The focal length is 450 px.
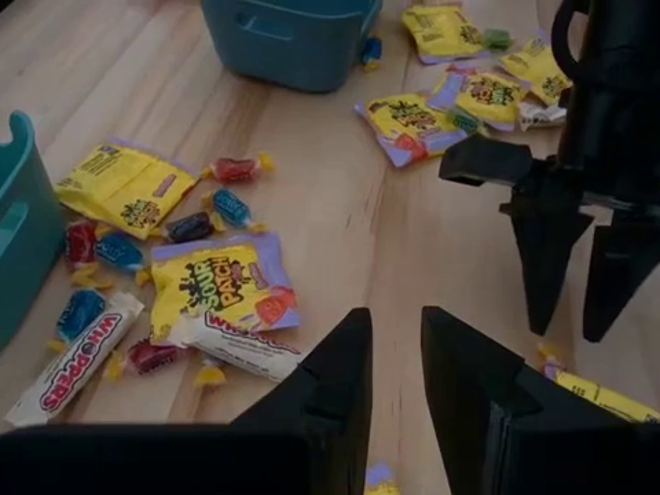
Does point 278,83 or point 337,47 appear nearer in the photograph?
point 337,47

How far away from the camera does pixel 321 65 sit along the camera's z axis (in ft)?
1.191

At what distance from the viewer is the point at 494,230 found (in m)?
0.324

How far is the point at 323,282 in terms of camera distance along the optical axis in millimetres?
291

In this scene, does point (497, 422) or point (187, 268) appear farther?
point (187, 268)

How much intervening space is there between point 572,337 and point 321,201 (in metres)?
0.194

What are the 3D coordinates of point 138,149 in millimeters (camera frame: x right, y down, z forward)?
(-144, -74, 342)

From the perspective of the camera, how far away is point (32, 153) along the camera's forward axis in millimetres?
237

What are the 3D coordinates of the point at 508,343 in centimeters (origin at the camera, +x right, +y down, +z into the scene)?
(11.2, 6.0, 27.5)

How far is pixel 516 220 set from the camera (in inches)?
10.37

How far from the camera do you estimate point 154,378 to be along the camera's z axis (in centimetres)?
25.1

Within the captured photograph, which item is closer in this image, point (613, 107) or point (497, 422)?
point (497, 422)

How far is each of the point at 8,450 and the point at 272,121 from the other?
0.358 meters

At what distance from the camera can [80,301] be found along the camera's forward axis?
0.265 m

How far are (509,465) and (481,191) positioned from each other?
1.016 feet

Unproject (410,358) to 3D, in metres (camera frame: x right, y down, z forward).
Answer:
(0.049, 0.067, 0.266)

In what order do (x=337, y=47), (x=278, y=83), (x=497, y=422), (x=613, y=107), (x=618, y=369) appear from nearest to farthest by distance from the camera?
1. (x=497, y=422)
2. (x=613, y=107)
3. (x=618, y=369)
4. (x=337, y=47)
5. (x=278, y=83)

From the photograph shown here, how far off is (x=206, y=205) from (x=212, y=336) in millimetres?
113

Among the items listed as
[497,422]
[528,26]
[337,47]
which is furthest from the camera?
[528,26]

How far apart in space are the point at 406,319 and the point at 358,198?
10.1 cm

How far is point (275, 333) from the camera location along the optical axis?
0.270 metres

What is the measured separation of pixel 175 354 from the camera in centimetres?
25.1

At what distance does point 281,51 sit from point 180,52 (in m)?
0.117
